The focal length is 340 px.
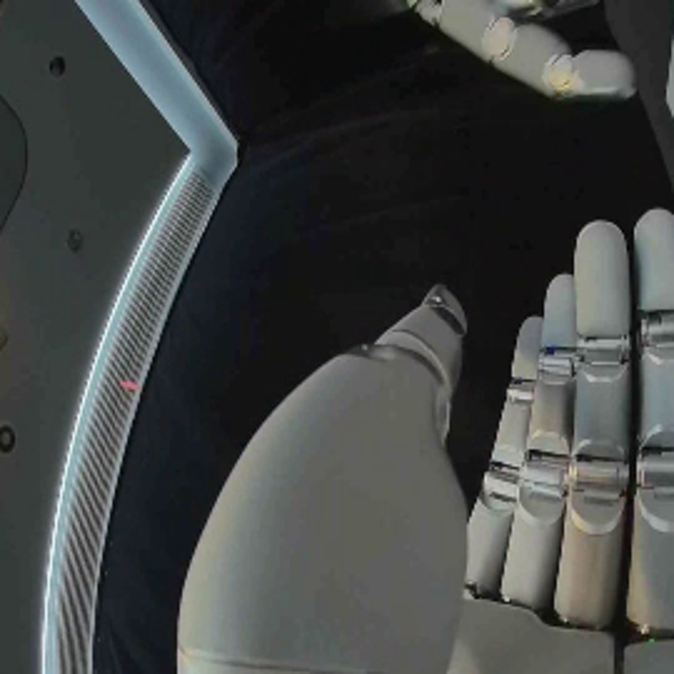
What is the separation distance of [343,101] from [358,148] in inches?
15.13

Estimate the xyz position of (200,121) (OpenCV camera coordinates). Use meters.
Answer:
(-0.711, -0.852, 1.584)

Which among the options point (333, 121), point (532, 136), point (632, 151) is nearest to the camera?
point (632, 151)

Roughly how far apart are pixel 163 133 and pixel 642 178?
1.82 m

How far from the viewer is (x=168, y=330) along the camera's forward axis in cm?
129.9

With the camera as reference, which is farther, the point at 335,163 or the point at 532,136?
the point at 335,163

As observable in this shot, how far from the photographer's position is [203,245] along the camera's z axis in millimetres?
1469

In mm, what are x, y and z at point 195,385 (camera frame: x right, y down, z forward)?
(-437, 106, 1028)

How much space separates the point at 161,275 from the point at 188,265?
0.14 m

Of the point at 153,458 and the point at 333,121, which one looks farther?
the point at 333,121

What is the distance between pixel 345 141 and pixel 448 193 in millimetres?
562

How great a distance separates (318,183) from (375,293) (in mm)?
538

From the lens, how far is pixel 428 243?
0.77 meters

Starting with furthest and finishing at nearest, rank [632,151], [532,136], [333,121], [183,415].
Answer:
[333,121] → [183,415] → [532,136] → [632,151]

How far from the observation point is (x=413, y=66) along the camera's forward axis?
1.18 metres

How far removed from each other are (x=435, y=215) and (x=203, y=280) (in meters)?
0.91

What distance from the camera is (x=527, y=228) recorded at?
63.5 centimetres

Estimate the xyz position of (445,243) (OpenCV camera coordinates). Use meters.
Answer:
(0.237, -0.174, 0.737)

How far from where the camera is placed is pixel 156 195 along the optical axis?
141.6 centimetres

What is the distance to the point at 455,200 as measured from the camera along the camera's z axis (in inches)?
30.76

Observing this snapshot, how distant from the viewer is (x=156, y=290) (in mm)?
1331

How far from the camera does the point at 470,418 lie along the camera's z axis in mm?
530

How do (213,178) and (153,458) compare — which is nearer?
(153,458)
